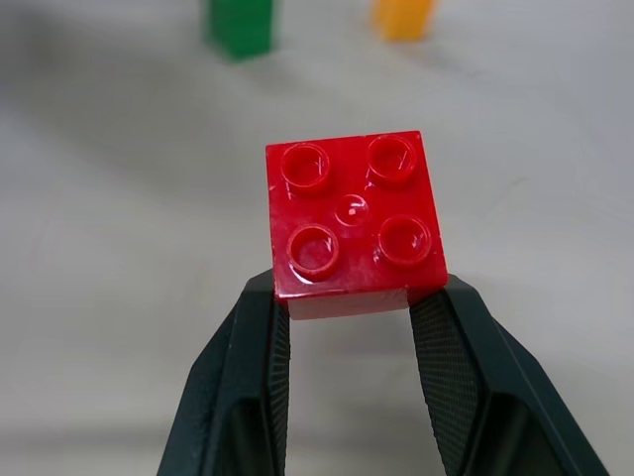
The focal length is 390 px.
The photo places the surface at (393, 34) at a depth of 24.9cm.
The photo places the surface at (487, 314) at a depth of 7.3cm.
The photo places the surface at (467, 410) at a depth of 6.4cm.
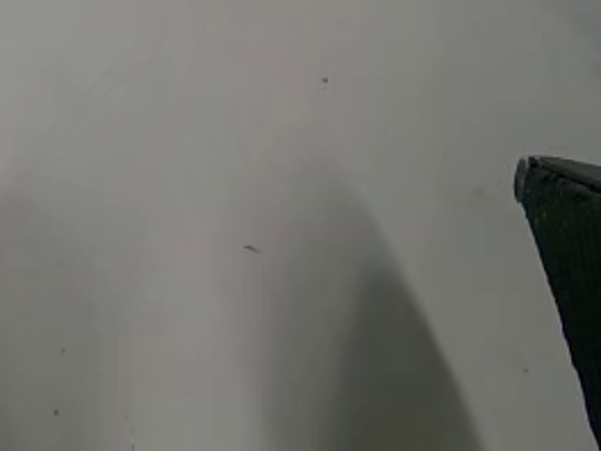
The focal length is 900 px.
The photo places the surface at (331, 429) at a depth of 10.7cm.
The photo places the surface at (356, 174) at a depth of 13.1cm.
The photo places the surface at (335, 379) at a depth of 11.1cm.
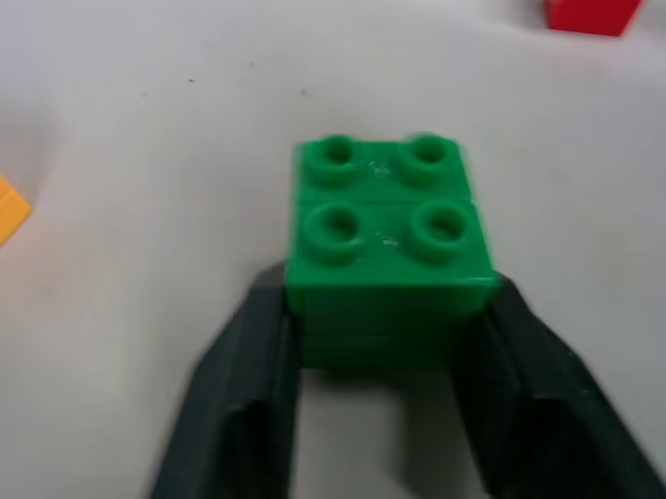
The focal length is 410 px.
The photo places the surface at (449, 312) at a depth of 7.3cm.
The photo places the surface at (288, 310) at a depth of 7.6cm.
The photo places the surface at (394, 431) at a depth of 7.6cm.
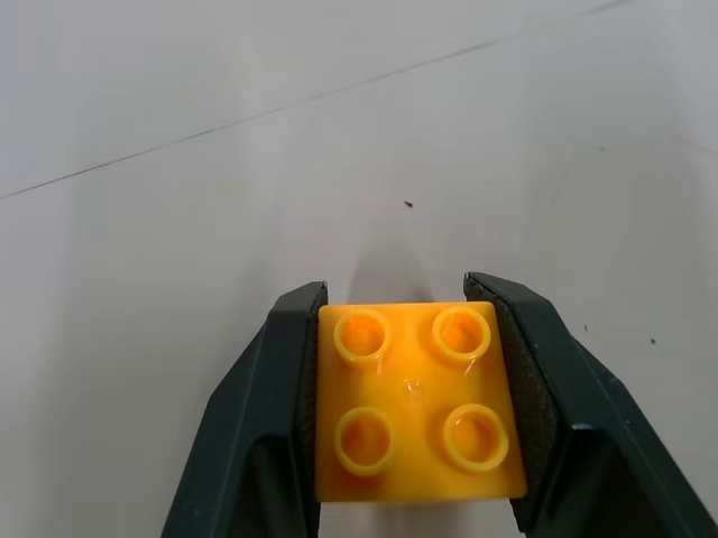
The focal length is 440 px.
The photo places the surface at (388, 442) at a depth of 6.9cm.
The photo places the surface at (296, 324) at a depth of 7.7cm.
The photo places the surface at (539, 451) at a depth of 6.3cm.
